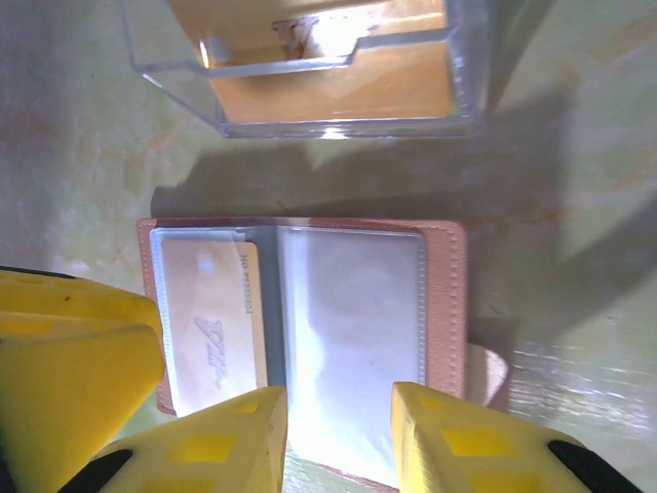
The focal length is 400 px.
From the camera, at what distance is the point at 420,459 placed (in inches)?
2.58

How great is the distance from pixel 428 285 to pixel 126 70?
0.575 ft

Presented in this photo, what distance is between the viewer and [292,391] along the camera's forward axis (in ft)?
0.546

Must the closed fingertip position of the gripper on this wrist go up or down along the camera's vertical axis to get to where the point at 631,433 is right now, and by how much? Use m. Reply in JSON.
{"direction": "down", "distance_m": 0.022}

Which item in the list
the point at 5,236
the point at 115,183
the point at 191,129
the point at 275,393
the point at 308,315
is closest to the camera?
the point at 275,393

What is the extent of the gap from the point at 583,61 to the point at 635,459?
123 millimetres

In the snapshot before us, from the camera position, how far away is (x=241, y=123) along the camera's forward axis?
164 millimetres

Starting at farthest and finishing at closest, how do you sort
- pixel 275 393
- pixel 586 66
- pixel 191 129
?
pixel 191 129
pixel 586 66
pixel 275 393

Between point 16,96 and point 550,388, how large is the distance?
31.2 cm

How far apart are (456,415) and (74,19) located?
0.821 feet

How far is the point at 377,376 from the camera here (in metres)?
0.145

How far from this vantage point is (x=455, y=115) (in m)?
0.130

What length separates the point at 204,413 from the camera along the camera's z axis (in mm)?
77

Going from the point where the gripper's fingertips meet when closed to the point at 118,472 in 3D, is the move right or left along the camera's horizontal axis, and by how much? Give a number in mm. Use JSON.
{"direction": "left", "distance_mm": 33}

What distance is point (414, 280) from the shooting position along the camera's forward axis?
0.439 feet

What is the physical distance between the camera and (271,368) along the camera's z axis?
16.5cm

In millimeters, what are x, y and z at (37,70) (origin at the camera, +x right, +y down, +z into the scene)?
(-166, -100, 223)

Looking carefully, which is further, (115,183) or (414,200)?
(115,183)

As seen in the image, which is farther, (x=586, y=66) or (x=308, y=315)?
(x=308, y=315)

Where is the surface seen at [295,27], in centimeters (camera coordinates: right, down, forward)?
(-1.1, -6.5, 11.7)

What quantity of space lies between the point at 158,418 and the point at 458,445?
8.30 inches

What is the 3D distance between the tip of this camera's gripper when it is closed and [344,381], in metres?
0.061

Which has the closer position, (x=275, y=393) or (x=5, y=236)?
(x=275, y=393)

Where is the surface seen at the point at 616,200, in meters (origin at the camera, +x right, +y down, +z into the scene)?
(0.083, -0.013, 0.115)

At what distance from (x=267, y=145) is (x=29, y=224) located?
19.1 centimetres

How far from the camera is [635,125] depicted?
0.362ft

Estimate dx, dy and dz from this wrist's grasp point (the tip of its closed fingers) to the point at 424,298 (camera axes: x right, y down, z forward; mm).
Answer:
(29, -20, 38)
